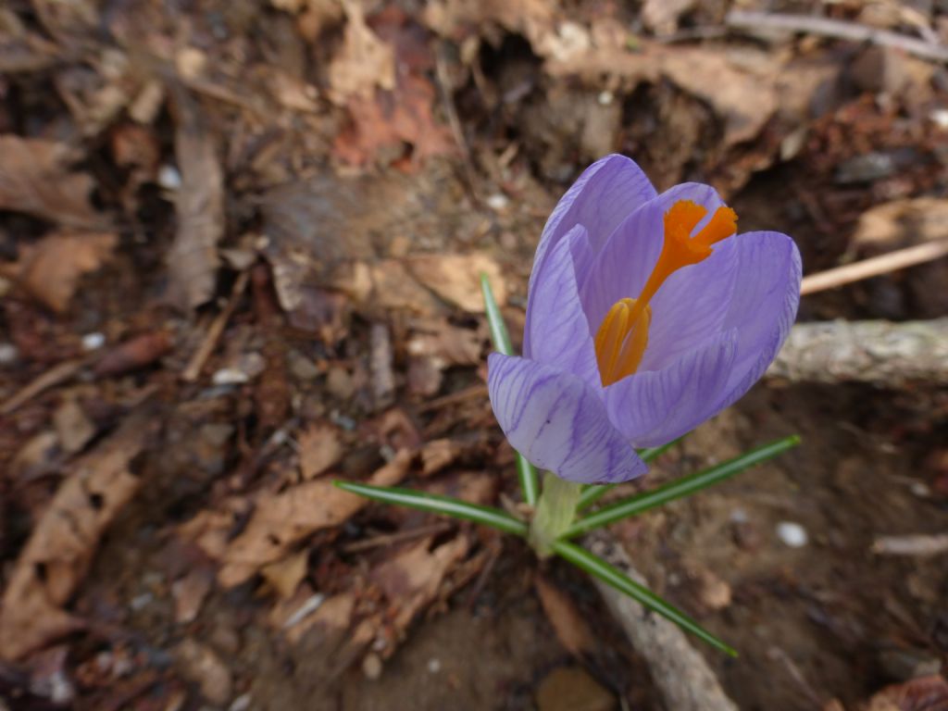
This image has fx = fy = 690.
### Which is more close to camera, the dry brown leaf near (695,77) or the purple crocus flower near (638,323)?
Should be the purple crocus flower.

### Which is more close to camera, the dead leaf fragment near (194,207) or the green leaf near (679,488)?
Should be the green leaf.

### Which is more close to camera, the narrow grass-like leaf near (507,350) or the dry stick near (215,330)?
Should be the narrow grass-like leaf.

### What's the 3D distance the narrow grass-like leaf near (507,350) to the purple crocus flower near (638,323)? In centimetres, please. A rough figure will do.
Best guess: 4 centimetres.

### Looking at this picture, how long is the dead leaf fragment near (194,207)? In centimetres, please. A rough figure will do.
It's 5 centimetres long.

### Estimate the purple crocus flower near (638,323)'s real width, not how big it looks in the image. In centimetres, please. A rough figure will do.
Best guess: 4 centimetres.

